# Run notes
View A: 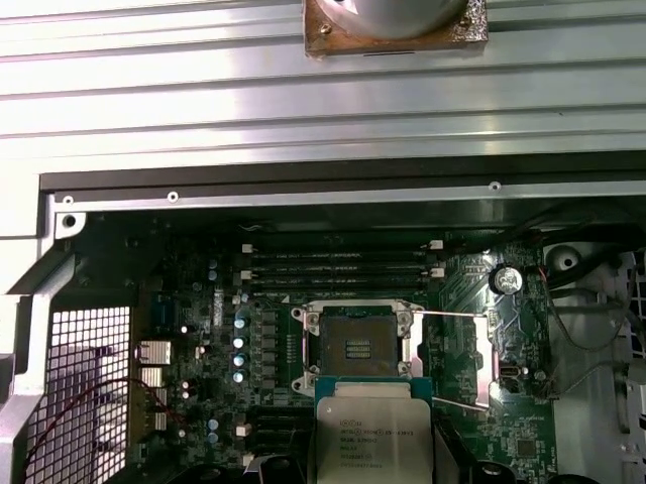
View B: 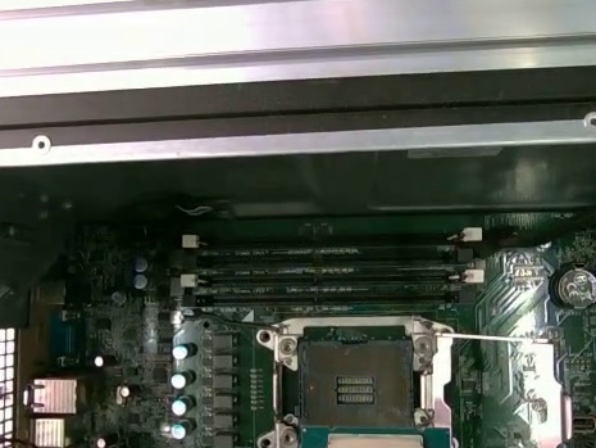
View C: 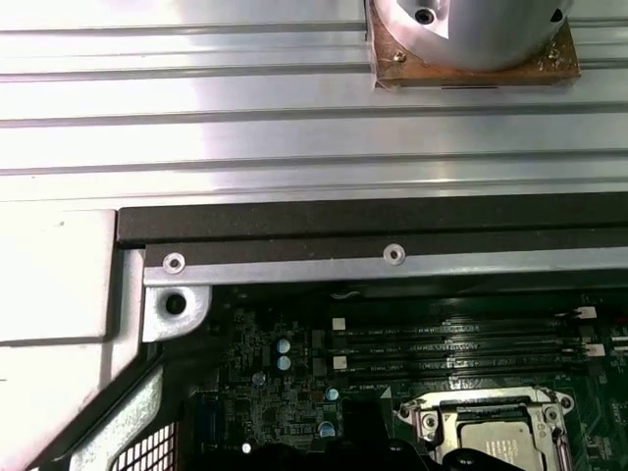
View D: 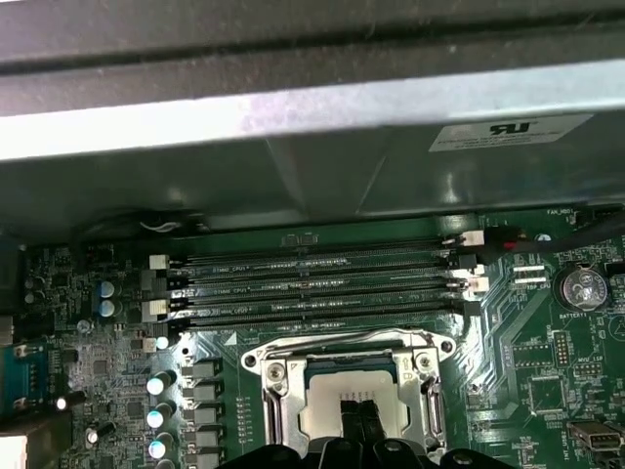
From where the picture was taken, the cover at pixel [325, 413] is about 0.176 m away.
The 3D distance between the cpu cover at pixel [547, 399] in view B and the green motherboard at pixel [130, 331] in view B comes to 0.210 m.
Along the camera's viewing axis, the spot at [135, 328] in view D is 0.190 m out.
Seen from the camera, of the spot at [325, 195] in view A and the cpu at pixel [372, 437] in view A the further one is the spot at [325, 195] in view A.
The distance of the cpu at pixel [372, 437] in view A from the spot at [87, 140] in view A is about 0.368 m.
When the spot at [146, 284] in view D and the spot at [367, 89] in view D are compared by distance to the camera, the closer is the spot at [367, 89] in view D.
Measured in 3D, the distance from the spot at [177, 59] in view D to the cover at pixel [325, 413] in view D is 0.168 m.
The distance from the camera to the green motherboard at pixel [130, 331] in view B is 0.276 m.
